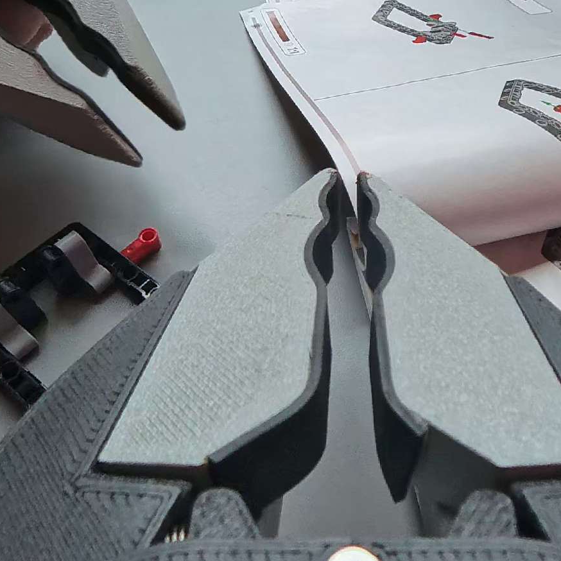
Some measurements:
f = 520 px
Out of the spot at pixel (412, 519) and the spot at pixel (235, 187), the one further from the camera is the spot at pixel (235, 187).
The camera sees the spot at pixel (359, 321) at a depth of 7.6 inches.
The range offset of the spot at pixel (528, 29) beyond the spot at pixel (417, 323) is 7.3 inches.
